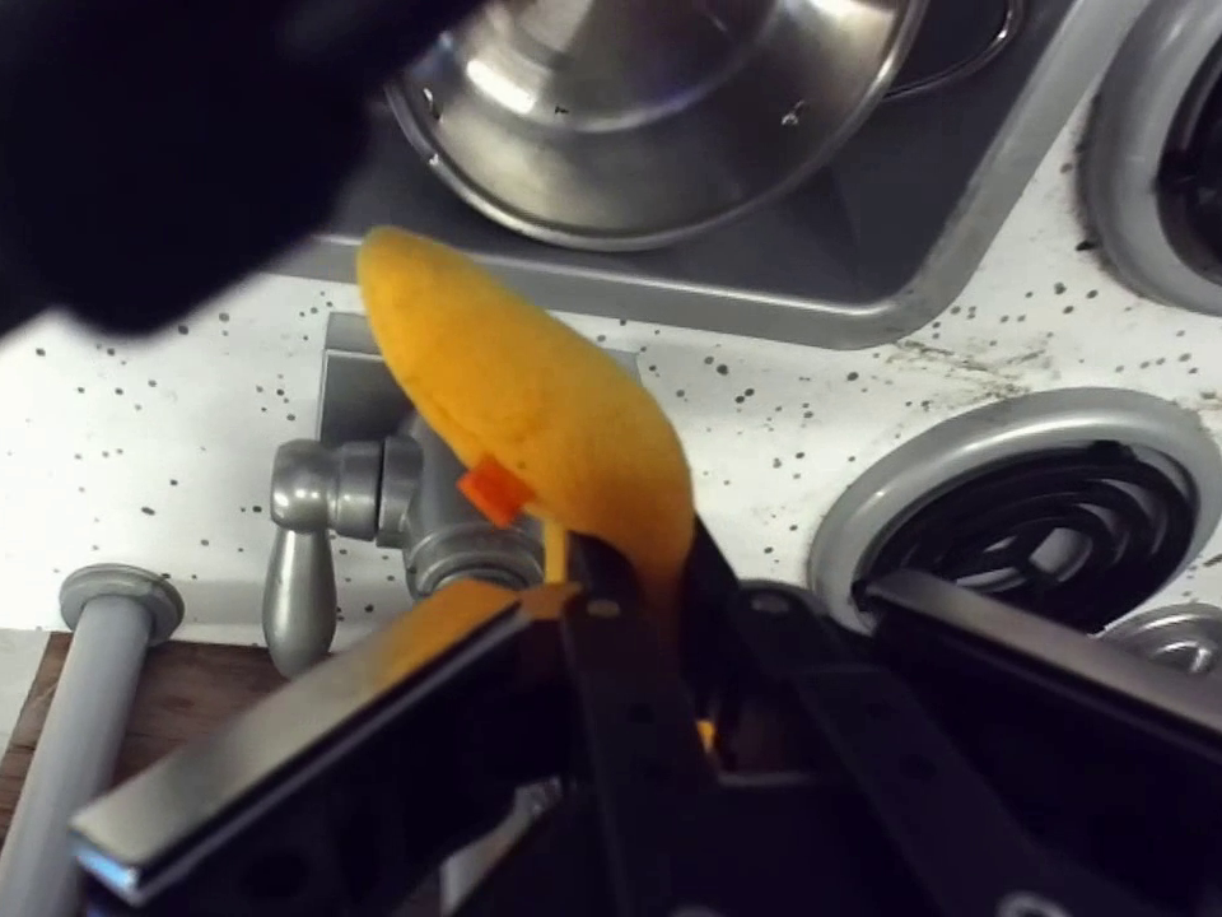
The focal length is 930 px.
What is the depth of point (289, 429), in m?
0.288
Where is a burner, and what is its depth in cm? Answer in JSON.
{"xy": [1045, 501], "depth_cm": 29.7}
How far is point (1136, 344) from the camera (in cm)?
26.3
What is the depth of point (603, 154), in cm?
23.0
